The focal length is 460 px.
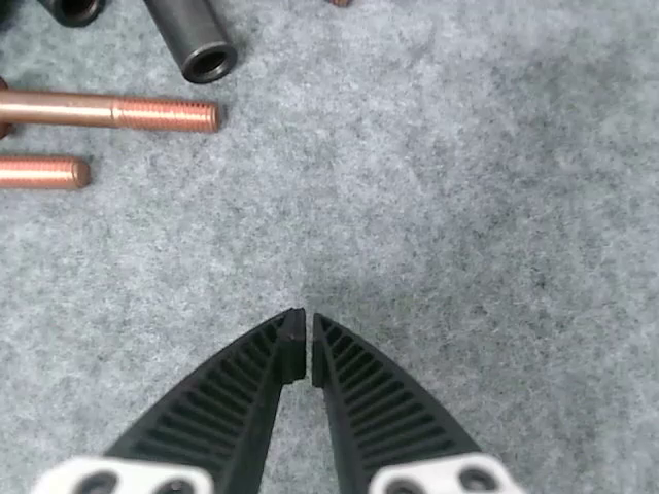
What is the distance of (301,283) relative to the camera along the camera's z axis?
0.14 m

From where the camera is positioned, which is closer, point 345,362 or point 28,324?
point 345,362

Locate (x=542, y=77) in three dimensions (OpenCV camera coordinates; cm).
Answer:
(6.4, -5.4, 14.7)

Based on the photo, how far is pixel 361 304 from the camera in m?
0.14

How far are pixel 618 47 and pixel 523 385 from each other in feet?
0.36

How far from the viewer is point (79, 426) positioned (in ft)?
0.44

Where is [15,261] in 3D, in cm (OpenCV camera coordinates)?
(-9.8, 0.4, 14.1)

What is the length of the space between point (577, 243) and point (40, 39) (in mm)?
180

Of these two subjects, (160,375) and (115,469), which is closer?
(115,469)

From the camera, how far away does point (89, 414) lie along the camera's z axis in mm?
136

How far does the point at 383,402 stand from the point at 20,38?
0.16m

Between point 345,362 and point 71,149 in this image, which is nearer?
point 345,362

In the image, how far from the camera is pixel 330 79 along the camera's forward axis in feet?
0.48

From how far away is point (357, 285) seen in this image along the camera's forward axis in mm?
140

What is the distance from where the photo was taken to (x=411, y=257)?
0.14m

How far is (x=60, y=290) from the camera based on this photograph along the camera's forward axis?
0.14 m

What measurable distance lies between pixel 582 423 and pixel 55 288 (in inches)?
6.34

